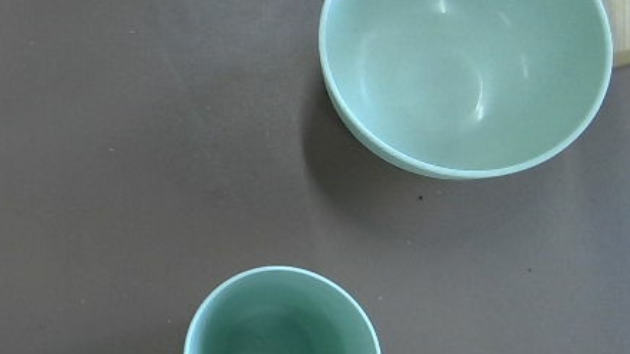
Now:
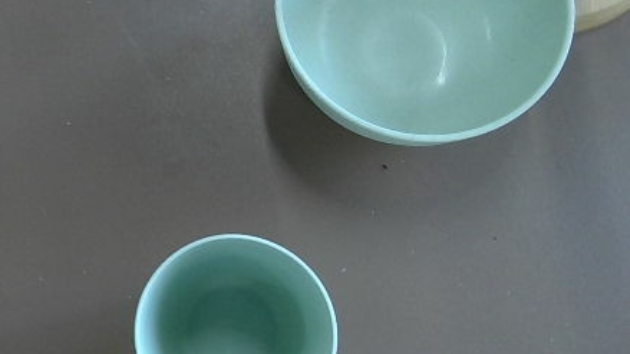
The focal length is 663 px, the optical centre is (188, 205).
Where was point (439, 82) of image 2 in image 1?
[476, 117]
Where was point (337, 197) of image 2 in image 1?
[374, 226]
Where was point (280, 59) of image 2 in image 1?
[318, 91]
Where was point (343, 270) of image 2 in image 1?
[379, 298]
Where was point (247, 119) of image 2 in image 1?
[286, 149]
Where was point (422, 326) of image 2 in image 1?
out of view
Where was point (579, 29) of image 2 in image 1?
[614, 66]
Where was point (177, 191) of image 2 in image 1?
[216, 218]
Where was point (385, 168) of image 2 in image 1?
[421, 199]
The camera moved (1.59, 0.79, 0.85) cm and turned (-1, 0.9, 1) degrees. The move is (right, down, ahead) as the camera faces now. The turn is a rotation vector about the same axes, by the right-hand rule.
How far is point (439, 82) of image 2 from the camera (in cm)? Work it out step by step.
In image 1: (476, 117)
Lens distortion: small
With the camera's turn undone = (476, 117) rotated by (1, -0.9, -1) degrees = (463, 101)
Parallax in x = 463 − 439 = 24 px
Pixels from centre = 463 − 188 = 275 px
Depth = (focal length × move right − pixels from centre × move ahead) / parallax = (663 × 1.59 − 275 × 0.85) / 24 = (1054.17 − 233.75) / 24 = 820.42 / 24 = 34.2 cm
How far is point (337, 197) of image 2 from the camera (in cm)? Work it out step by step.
In image 1: (374, 226)
Lens distortion: small
With the camera's turn undone = (374, 226) rotated by (1, -0.9, -1) degrees = (363, 211)
Parallax in x = 363 − 337 = 26 px
Pixels from centre = 363 − 188 = 175 px
Depth = (focal length × move right − pixels from centre × move ahead) / parallax = (663 × 1.59 − 175 × 0.85) / 26 = (1054.17 − 148.75) / 26 = 905.42 / 26 = 34.8 cm
